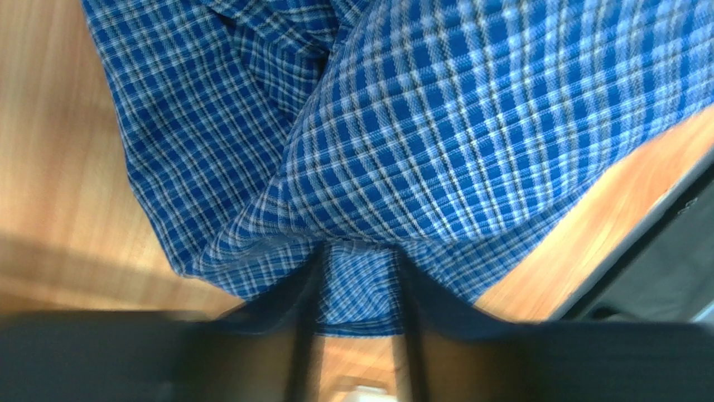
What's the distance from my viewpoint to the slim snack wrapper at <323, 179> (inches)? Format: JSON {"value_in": null}
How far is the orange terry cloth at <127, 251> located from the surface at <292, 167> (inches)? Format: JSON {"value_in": null}
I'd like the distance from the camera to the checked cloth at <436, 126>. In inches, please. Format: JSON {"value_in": 3.4}
